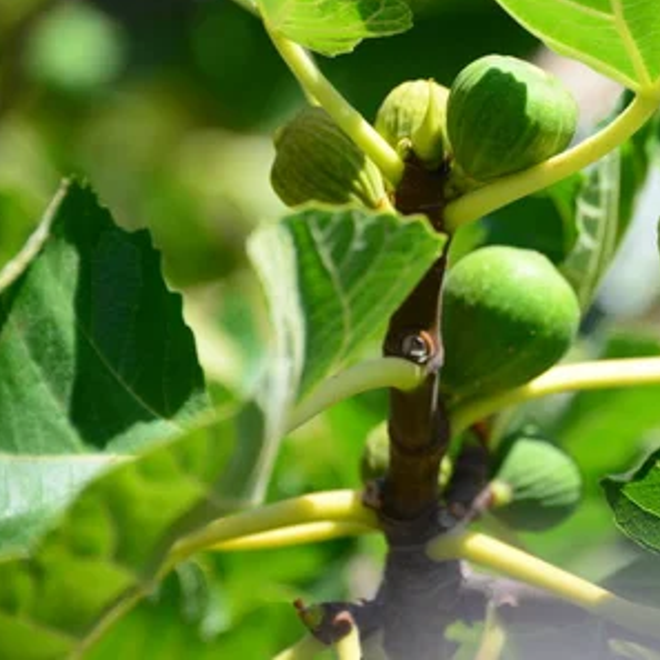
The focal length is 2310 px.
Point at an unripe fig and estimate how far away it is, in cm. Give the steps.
Location: (503, 321)
Edge pixels: (454, 403), (543, 256)
Size in the image = sqrt((543 - 454)^2 + (403 - 256)^2) = 172 px
Physical size: about 3.8 cm
Depth = focal length * physical size / size in the image = 2310 * 3.8 / 172 = 51.0 cm
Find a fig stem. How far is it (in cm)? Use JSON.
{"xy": [583, 592], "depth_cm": 49.8}
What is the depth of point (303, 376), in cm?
43.9
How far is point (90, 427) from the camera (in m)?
0.469
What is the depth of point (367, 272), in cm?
43.7
